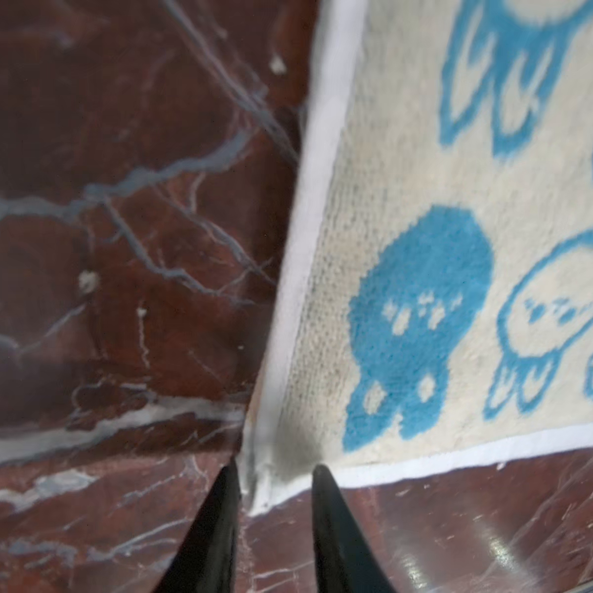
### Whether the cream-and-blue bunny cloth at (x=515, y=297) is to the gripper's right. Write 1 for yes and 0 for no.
1

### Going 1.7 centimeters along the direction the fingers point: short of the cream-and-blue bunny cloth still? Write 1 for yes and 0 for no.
1

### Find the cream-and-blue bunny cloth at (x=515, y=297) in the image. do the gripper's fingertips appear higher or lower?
lower

